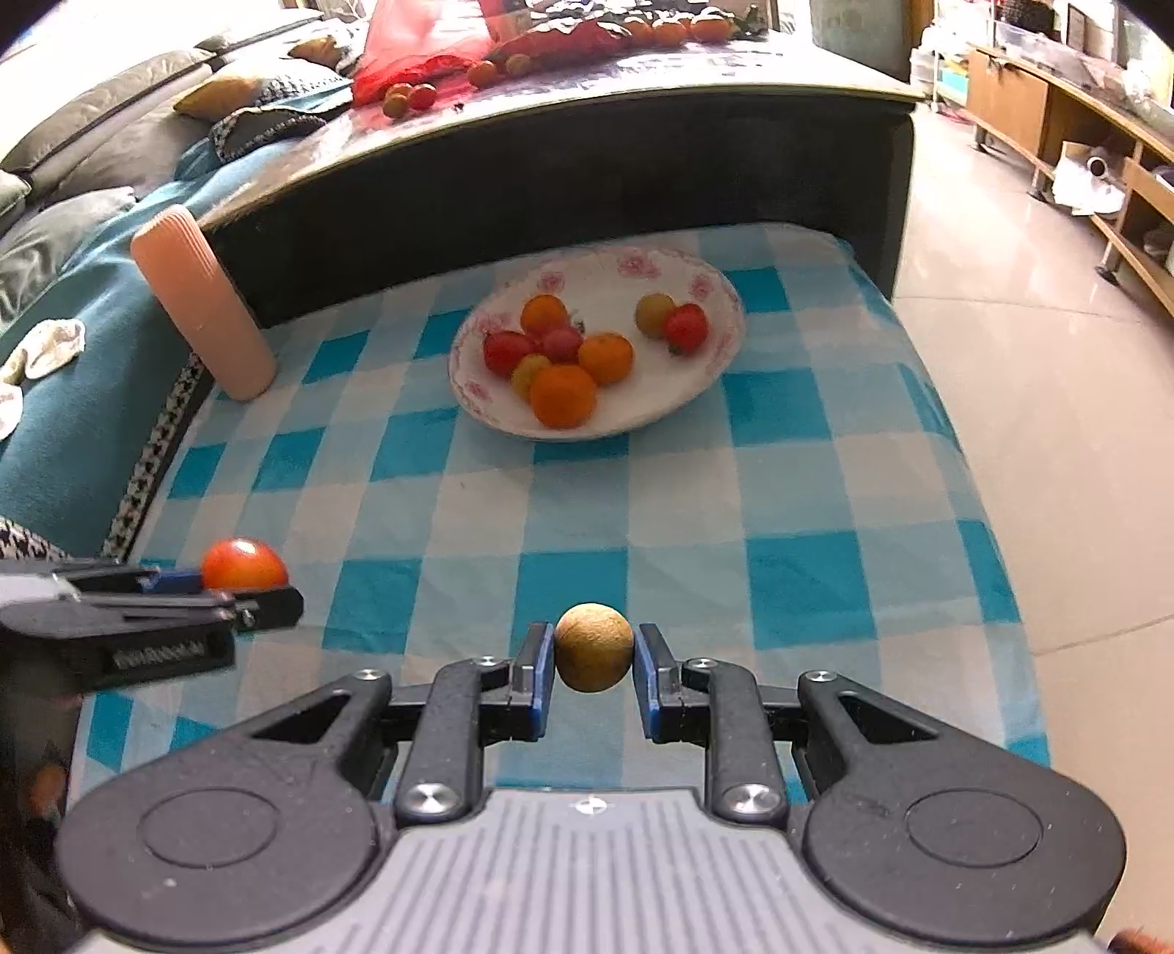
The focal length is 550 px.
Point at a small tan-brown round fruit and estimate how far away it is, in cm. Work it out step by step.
Pixel: (593, 646)
Endpoints: (593, 603), (593, 693)
Span in the image = 693 − 603 = 90 px
True span ≈ 2.3 cm
Distance = focal length × true span / span in the image = 550 × 2.3 / 90 = 14.1 cm
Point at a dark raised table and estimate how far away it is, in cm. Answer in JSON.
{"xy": [557, 169], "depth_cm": 36.1}
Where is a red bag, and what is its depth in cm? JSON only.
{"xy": [417, 66], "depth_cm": 58.8}
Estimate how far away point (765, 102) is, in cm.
29.4
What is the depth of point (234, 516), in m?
0.34
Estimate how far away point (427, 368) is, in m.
0.39
